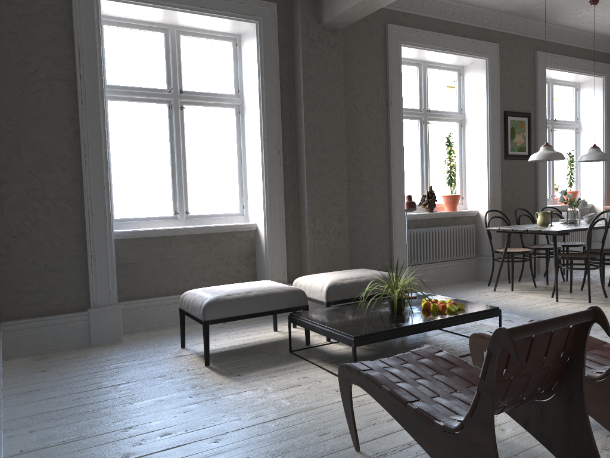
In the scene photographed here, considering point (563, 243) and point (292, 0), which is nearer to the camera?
point (292, 0)

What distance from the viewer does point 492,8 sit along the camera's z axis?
6.27 metres

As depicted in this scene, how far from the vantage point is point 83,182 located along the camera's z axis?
4.15m

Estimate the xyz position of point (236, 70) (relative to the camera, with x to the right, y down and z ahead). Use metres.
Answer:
(-0.90, -1.58, 5.24)

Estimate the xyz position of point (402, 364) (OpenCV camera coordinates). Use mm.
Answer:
(347, 625, 2434)

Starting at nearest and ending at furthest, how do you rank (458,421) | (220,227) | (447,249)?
(458,421)
(220,227)
(447,249)

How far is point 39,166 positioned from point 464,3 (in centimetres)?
477

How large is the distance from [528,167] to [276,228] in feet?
12.5

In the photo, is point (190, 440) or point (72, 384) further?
point (72, 384)

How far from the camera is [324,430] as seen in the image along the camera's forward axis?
8.41 ft

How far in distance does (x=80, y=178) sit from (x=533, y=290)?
15.8 feet

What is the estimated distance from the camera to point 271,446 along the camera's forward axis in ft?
7.93

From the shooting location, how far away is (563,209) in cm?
777

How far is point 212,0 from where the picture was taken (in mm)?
4653

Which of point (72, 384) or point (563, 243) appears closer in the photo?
point (72, 384)

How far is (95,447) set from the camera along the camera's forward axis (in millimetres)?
2472

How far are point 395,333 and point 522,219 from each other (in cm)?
432

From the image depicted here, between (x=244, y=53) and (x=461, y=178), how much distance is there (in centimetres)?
329

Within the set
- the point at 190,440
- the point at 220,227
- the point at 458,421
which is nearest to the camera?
the point at 458,421

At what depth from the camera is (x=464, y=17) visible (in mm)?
6287

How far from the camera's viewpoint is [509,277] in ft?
21.2

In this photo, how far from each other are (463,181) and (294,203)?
275cm

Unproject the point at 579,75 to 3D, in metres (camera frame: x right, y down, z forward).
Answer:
(3.64, -2.21, 7.61)
